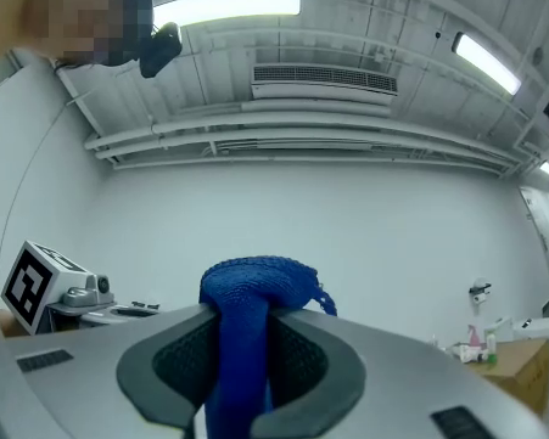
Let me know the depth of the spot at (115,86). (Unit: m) 1.17m
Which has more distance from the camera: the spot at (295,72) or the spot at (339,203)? the spot at (339,203)
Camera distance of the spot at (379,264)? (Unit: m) 1.40m
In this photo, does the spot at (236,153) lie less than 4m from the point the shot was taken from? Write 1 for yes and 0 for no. 1
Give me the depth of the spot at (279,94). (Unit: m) 1.38m
